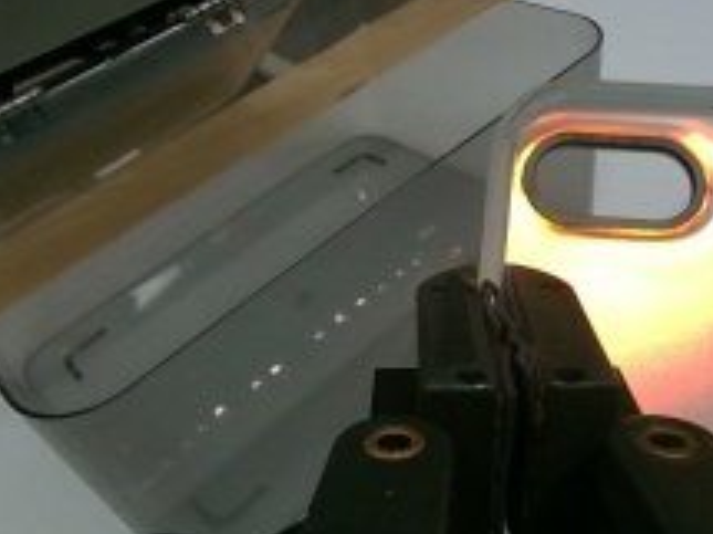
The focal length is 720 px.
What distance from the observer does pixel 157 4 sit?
1.78 metres

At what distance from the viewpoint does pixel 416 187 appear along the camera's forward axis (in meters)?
0.22

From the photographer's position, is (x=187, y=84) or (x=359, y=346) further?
(x=187, y=84)

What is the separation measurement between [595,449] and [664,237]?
0.178ft

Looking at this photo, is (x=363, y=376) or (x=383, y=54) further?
(x=383, y=54)

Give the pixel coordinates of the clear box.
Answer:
(217,240)

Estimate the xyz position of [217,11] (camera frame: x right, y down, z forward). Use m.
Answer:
(-0.062, -0.115, 0.340)

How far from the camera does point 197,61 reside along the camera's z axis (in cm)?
34.3

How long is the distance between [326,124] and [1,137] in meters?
0.17

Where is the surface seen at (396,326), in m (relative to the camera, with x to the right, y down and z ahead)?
(0.014, 0.020, 0.240)

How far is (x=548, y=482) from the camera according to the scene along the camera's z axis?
7.4 cm

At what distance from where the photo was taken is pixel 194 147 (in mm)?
362

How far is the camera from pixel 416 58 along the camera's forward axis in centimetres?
35.6

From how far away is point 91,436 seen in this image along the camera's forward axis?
0.18 meters

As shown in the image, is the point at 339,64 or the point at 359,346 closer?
the point at 359,346

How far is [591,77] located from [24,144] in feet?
0.74

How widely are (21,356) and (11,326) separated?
0.01 metres

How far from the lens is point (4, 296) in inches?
12.85
